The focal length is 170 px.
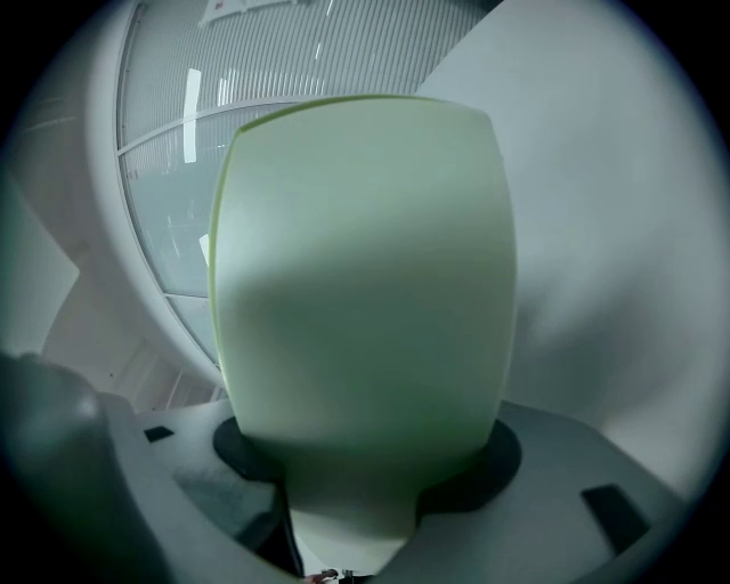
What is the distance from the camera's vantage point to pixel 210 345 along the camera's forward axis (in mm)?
1289

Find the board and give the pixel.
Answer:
(365, 275)
